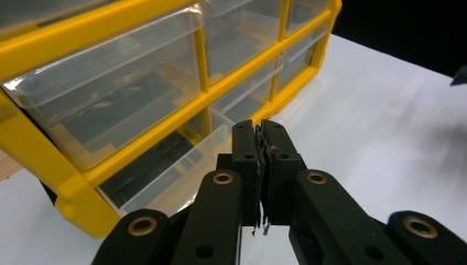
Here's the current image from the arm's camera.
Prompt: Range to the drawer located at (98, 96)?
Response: 14.4 cm

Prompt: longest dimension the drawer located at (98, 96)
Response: 11.0 cm

